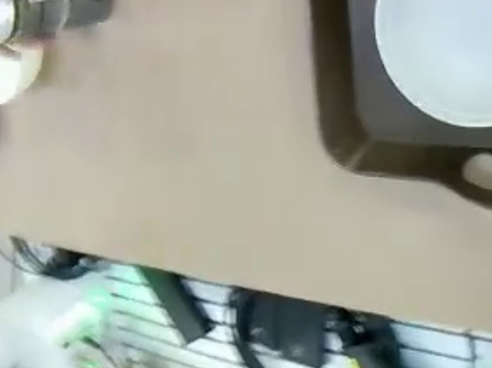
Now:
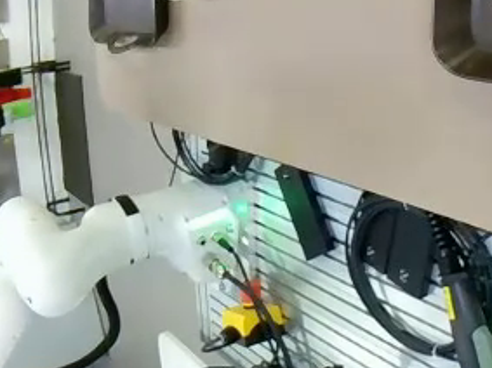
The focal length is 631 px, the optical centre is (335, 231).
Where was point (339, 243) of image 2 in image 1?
[217, 324]
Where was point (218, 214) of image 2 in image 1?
[76, 312]
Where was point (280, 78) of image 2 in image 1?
[135, 181]
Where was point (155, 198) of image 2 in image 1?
[6, 308]
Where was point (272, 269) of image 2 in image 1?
[144, 357]
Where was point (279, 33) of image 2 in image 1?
[125, 132]
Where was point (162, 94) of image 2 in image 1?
out of view
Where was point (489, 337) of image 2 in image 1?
out of view
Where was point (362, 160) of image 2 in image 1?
[248, 263]
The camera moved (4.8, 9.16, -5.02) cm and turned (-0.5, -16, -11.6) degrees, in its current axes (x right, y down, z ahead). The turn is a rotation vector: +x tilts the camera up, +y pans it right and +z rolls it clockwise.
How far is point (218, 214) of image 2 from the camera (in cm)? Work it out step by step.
Same point in image 1: (76, 312)
Lens distortion: too large to triangulate
Depth by eye ≈ 106.6 cm
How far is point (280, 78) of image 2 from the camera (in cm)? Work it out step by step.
Same point in image 1: (135, 181)
Lens distortion: too large to triangulate
Depth by eye ≈ 67.1 cm
